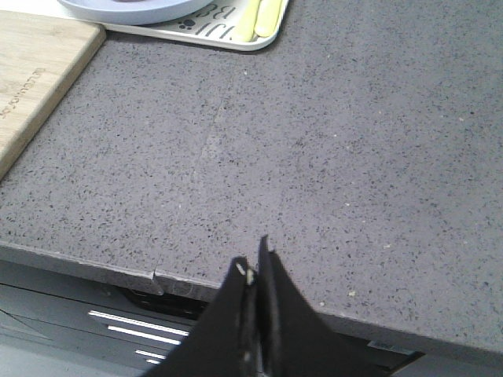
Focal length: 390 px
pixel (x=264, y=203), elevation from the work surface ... 0.0 cm
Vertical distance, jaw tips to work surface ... 15.2 cm
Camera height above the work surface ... 26.6 cm
